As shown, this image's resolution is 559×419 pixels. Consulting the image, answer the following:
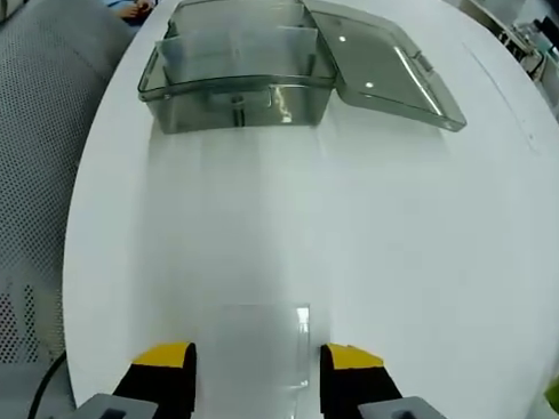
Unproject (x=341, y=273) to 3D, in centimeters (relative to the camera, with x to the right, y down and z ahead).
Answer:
(3.5, 3.5, 12.9)

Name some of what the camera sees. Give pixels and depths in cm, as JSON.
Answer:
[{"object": "box", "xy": [236, 67], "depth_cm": 16.4}]

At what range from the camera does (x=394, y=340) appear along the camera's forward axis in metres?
0.117

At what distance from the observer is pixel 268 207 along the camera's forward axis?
0.459ft

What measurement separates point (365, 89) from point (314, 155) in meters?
0.064

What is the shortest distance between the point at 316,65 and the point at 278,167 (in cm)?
8.4

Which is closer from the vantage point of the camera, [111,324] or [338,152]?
[111,324]

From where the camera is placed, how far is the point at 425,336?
118 mm

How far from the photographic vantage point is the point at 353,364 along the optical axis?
0.076m

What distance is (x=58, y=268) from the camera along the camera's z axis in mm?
122

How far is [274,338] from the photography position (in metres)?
0.115

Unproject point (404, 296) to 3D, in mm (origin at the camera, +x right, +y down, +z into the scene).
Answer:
(77, 50, 127)

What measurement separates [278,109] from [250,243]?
8.3cm

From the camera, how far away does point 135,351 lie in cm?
10.4

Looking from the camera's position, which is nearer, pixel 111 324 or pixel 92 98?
pixel 111 324

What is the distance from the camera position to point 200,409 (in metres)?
0.096

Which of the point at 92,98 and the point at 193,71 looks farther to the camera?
the point at 92,98

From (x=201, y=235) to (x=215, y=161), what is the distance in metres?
0.049
